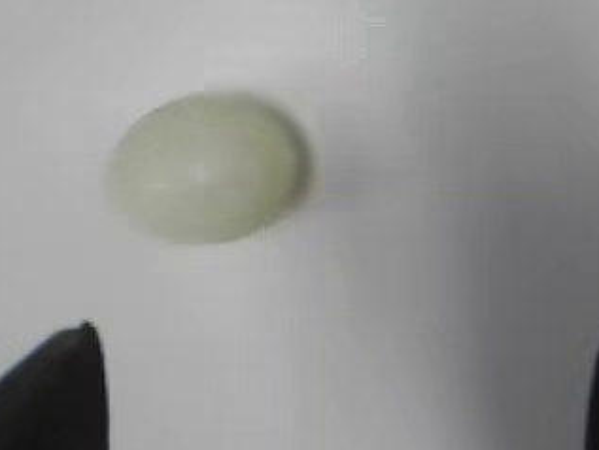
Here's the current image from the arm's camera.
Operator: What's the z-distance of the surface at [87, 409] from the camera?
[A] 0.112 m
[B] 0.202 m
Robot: A
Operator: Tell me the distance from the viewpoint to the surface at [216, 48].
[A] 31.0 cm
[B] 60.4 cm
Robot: A
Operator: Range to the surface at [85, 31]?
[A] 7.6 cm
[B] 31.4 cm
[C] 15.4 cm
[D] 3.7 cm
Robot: B
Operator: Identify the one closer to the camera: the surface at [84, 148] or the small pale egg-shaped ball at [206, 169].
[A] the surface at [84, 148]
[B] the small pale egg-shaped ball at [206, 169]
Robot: B
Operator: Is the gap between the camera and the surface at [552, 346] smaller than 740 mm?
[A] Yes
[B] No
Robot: A
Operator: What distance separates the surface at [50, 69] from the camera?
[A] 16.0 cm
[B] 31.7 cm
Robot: B
